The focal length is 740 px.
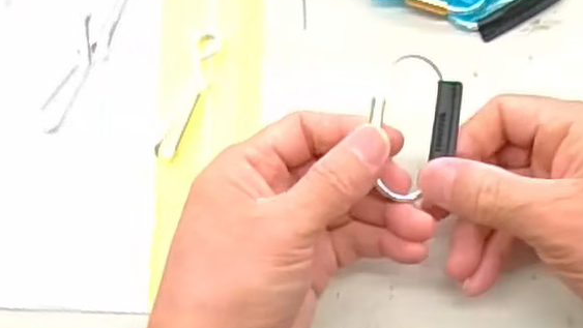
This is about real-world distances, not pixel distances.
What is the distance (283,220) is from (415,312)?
101 mm

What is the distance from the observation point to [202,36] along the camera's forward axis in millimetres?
371

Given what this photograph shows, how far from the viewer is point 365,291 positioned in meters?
0.335

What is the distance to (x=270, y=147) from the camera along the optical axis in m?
0.300

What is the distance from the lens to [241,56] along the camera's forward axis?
14.53 inches

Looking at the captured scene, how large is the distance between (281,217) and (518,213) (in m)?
0.088

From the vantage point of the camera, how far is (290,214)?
26.4 cm

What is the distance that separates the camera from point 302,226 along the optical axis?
0.867 ft

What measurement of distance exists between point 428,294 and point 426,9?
132 mm

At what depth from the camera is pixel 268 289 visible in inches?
10.08

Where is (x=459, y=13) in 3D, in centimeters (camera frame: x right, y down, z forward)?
(7.8, -6.8, 34.2)

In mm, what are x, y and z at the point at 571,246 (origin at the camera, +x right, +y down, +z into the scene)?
(102, 30, 257)

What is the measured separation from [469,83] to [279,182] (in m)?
0.108

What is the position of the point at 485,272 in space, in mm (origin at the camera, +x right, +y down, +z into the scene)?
(81, 45, 299)

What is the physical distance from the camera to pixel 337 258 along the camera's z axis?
313 mm

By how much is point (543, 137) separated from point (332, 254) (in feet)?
0.325

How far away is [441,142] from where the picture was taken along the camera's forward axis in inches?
11.82
